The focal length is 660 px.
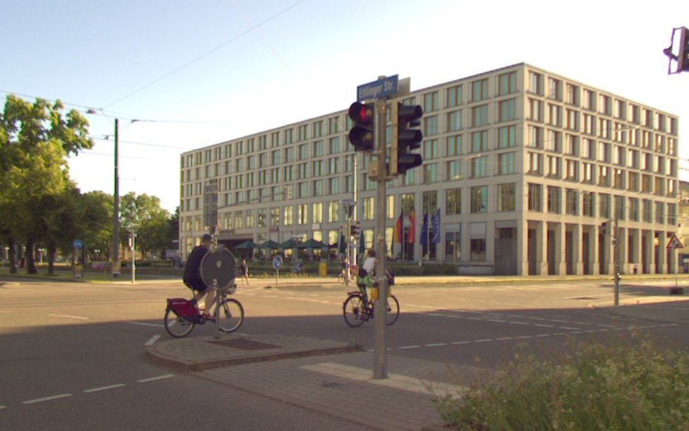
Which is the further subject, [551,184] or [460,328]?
[551,184]

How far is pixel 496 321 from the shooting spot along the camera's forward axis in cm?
1775

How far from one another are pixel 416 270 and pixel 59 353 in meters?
58.4

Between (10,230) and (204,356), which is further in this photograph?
(10,230)

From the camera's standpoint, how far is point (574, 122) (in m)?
80.7

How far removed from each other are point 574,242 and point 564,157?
9981mm

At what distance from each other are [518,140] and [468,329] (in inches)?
2406

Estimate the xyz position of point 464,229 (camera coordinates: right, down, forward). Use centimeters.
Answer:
(1417, 162, 7834)

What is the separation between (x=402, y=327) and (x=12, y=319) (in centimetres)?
912

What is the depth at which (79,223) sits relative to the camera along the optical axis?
56.1 metres

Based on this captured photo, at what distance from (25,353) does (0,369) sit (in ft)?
4.03

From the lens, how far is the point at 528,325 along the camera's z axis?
54.3ft

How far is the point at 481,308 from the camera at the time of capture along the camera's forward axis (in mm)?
22523

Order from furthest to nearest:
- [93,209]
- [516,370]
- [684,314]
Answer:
[93,209] → [684,314] → [516,370]

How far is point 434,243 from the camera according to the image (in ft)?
241

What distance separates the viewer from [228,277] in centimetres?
1080

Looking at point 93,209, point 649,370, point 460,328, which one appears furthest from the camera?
point 93,209

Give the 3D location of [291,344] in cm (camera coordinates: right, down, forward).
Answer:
(-84, 199, 1025)

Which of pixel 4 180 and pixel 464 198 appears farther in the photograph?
pixel 464 198

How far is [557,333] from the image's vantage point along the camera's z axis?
1454cm

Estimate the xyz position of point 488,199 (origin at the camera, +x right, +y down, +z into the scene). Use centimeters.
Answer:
(1645, -175, 7581)

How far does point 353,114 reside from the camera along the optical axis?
7.62 metres

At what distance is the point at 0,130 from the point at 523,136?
174ft
